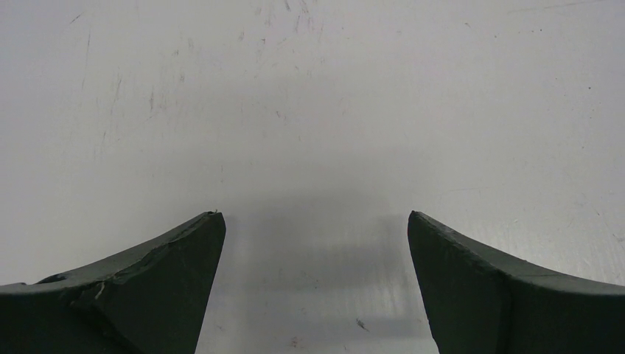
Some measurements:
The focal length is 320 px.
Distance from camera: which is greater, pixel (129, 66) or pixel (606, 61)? Pixel (129, 66)
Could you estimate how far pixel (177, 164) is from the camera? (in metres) 0.216 m
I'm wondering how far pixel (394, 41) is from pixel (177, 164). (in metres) 0.169 m
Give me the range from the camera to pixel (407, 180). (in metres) 0.187 m
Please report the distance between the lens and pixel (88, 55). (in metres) 0.260 m
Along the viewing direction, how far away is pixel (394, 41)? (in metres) 0.216 m
